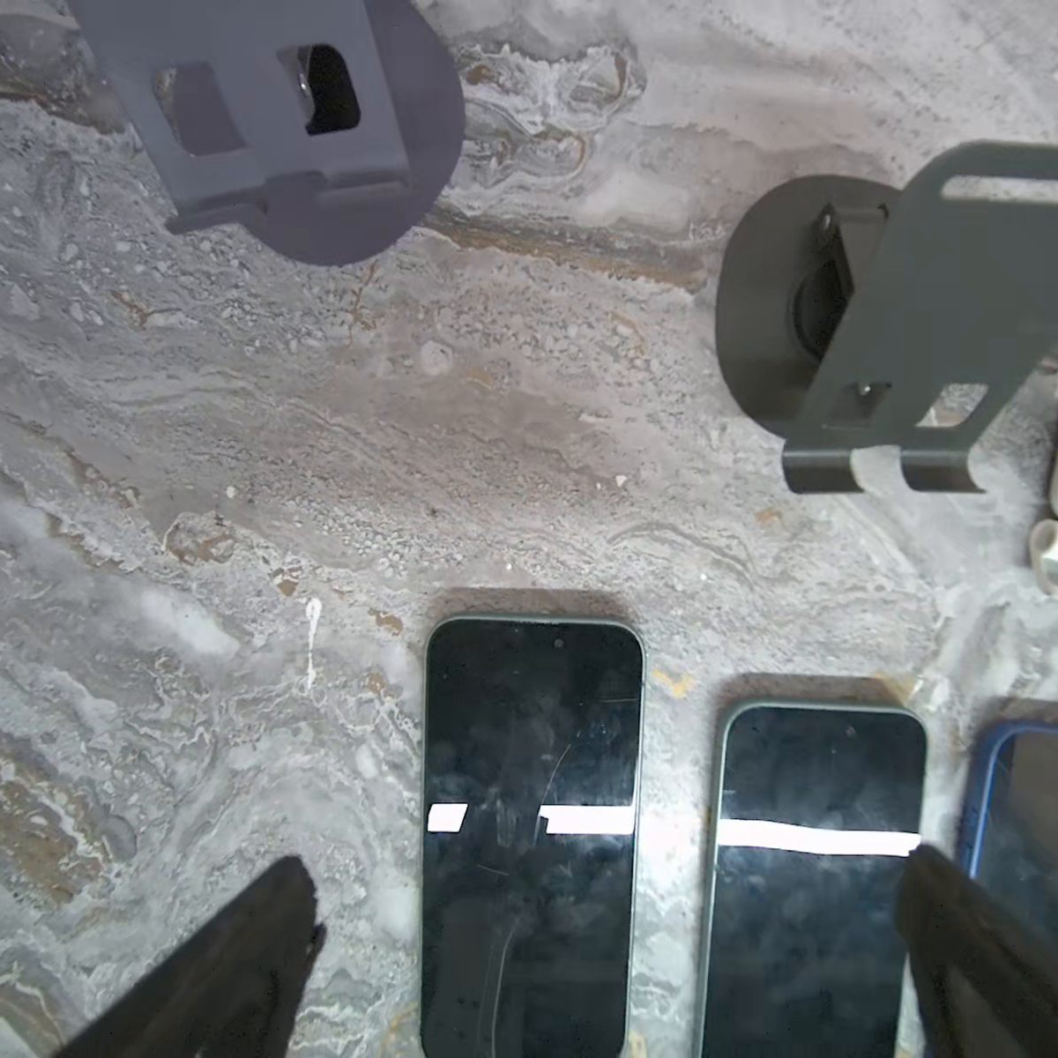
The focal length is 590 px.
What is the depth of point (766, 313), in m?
0.197
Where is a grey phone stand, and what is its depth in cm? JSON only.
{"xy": [288, 121], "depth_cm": 13.4}
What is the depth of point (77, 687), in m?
0.191
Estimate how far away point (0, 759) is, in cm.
19.1
